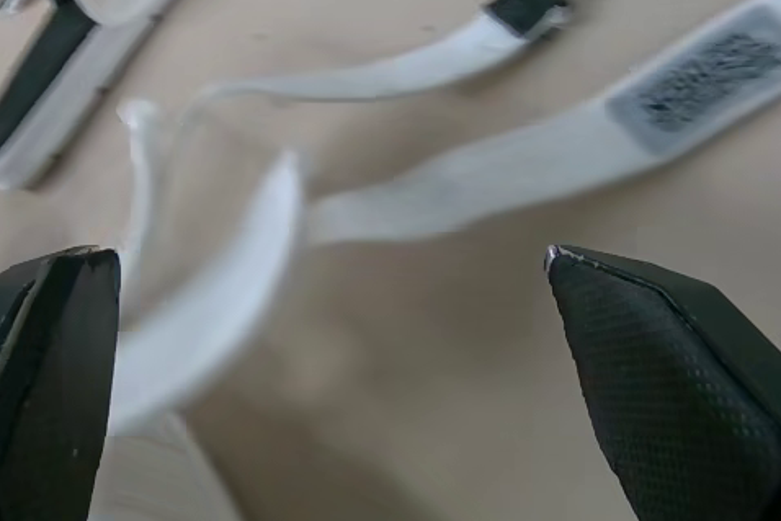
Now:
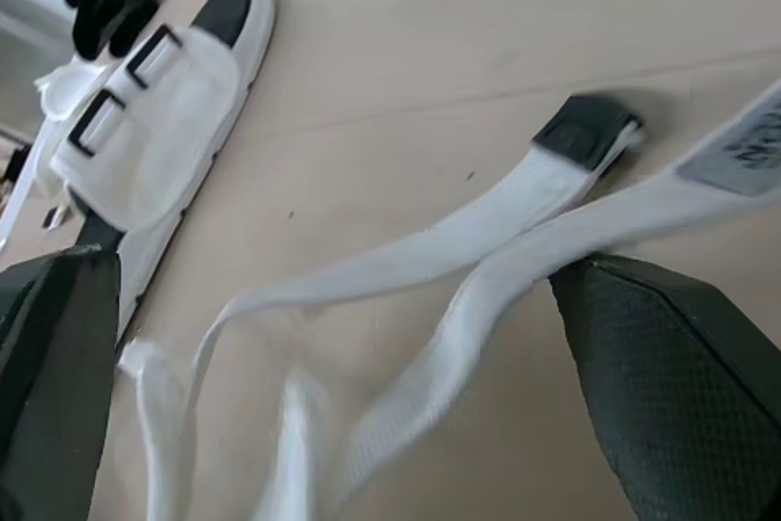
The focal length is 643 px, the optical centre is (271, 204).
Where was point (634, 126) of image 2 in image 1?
[564, 10]
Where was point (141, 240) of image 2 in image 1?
[112, 37]
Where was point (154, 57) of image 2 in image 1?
out of view
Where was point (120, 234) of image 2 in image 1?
[92, 24]
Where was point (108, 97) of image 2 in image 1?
out of view
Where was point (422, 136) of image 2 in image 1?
out of view
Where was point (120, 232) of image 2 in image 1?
[93, 22]
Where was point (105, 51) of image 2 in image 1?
out of view
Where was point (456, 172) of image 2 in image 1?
[416, 21]
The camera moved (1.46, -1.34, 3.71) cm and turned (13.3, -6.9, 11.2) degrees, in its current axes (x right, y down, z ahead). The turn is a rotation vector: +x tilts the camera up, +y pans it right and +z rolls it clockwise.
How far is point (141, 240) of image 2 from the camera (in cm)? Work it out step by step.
Match in image 1: (112, 37)
Lens distortion: small
Corrected for the turn = (112, 37) rotated by (-13.3, 6.9, -11.2) degrees = (182, 216)
Disparity in x = 182 - 141 = 41 px
Pixels from centre = 182 - 271 = -89 px
Depth = (focal length * move right - pixels from centre * move ahead) / disparity = (643 * 1.46 - (-89) * 3.71) / 41 = (938.78 - (-330.19)) / 41 = 1268.97 / 41 = 31.0 cm
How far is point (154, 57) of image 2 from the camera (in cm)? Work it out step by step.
Match in image 1: out of view, so can't triangulate
Estimated depth ~ 31.4 cm
